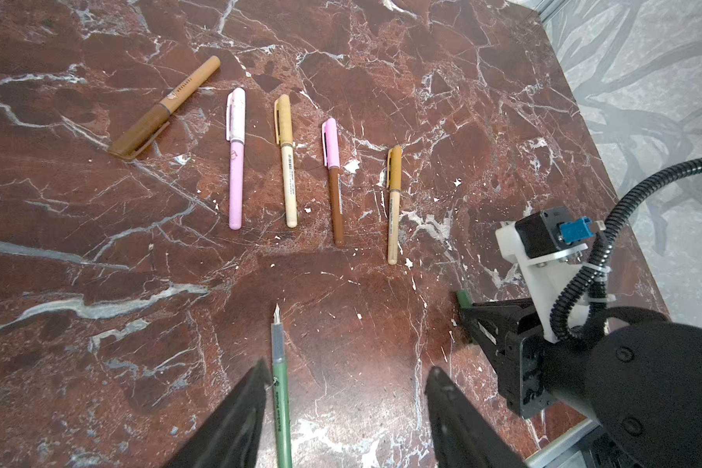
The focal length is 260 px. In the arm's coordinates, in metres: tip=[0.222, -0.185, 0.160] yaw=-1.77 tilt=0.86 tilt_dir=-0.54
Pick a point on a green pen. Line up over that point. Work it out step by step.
Green pen: at (278, 332)
Going straight down, the gripper lands at: (280, 353)
Error right in the image ≈ -0.003 m
Error up in the image ≈ 0.016 m
Image right, in the arm's axes = (cos(yaw), sin(yaw)) = (cos(-1.77), sin(-1.77)) = (-0.198, -0.980)
Image up, in the arm's axes = (-sin(yaw), cos(yaw)) = (0.980, -0.198)
Move = error right · image right + error up · image up = -0.003 · (-0.198, -0.980) + 0.016 · (0.980, -0.198) = (0.016, 0.000) m
Goal = tip + move = (0.222, -0.185) + (0.016, 0.000) = (0.238, -0.185) m
Distance to move = √(0.016² + 0.000²) = 0.016 m
Lined up to begin with (within 0.02 m)? 0.016 < 0.02, so yes
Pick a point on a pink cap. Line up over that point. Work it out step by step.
Pink cap: at (330, 125)
Going straight down, the gripper lands at: (280, 353)
Error right in the image ≈ 0.039 m
Error up in the image ≈ 0.223 m
Image right, in the arm's axes = (cos(yaw), sin(yaw)) = (cos(-1.77), sin(-1.77)) = (-0.198, -0.980)
Image up, in the arm's axes = (-sin(yaw), cos(yaw)) = (0.980, -0.198)
Move = error right · image right + error up · image up = 0.039 · (-0.198, -0.980) + 0.223 · (0.980, -0.198) = (0.211, -0.082) m
Goal = tip + move = (0.222, -0.185) + (0.211, -0.082) = (0.433, -0.267) m
Distance to move = √(0.211² + (-0.082)²) = 0.226 m
Lined up to begin with (within 0.02 m)? 0.226 ≥ 0.02, so no
